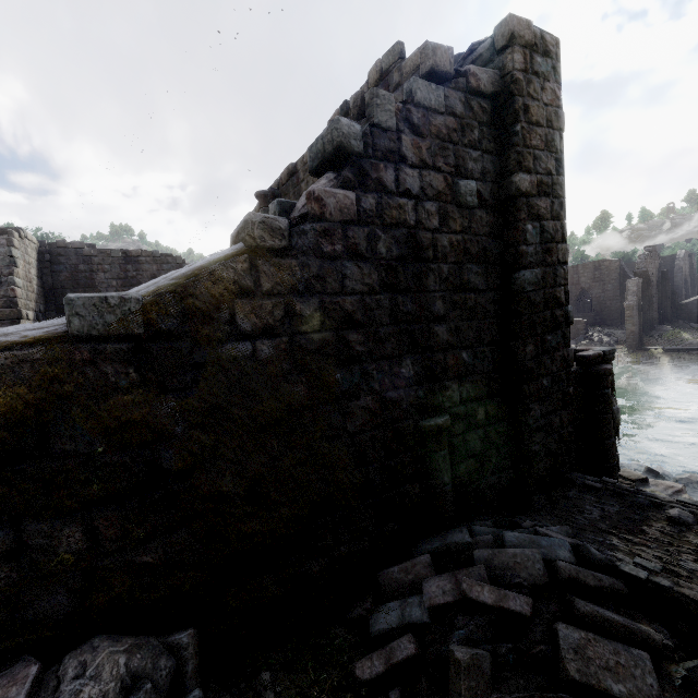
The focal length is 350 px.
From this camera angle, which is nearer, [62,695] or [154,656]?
[62,695]

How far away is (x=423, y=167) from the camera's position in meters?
4.69

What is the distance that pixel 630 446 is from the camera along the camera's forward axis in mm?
15312

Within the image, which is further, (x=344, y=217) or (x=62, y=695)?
(x=344, y=217)

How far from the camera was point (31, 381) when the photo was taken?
104 inches

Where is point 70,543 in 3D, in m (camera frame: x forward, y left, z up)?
(2.78, 2.22, -1.55)

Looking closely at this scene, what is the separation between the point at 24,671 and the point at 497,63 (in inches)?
333

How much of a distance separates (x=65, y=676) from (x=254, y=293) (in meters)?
3.24

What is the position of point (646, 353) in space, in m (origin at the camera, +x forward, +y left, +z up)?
(27.25, -23.21, -0.38)

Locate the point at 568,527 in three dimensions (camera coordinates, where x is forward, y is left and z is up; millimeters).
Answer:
(4602, -2898, -2351)

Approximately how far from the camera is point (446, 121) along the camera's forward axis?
4875 millimetres

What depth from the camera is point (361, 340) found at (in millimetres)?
4250

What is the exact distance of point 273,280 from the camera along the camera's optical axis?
367cm

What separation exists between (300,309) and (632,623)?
14.3 ft

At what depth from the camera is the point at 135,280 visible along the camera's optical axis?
19734mm

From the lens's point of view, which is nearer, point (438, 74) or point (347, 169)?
point (347, 169)

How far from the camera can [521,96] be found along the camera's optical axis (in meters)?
5.20

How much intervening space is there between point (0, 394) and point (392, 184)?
14.3 ft

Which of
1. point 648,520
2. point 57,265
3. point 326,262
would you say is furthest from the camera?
point 57,265

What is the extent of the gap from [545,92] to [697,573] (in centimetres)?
678

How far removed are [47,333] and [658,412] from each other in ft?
86.9

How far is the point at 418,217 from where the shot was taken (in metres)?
4.67

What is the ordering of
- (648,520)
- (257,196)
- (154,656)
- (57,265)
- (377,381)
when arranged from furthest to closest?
(57,265) > (257,196) > (648,520) > (377,381) > (154,656)
